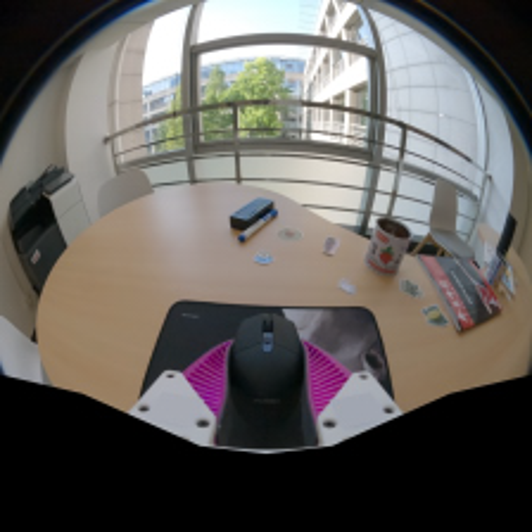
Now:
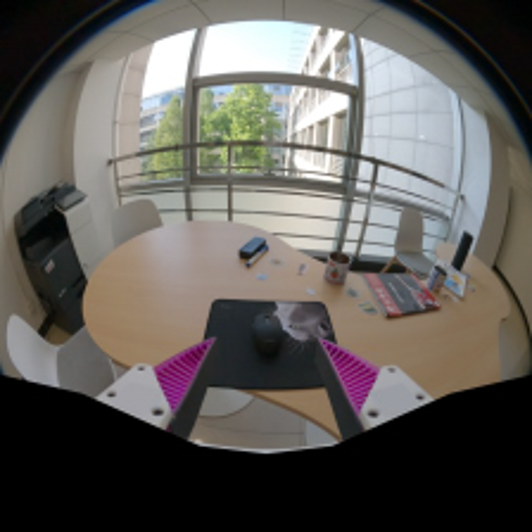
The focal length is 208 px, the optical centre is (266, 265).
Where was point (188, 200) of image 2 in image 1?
[191, 170]
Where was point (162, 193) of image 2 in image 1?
[162, 165]
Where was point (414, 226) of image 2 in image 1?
[448, 203]
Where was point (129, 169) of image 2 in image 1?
[126, 144]
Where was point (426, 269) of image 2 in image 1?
[465, 253]
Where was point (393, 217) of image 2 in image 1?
[424, 190]
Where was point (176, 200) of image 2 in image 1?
[178, 171]
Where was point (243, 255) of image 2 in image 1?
[236, 224]
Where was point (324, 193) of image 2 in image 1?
[346, 158]
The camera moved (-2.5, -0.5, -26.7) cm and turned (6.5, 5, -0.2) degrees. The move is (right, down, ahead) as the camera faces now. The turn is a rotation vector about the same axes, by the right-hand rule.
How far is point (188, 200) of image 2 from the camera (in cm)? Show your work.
Match in image 1: (191, 170)
Lens distortion: too large to triangulate
Depth ≈ 186.6 cm
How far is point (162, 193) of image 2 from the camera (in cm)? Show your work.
Match in image 1: (162, 165)
Lens distortion: too large to triangulate
Depth ≈ 185.9 cm
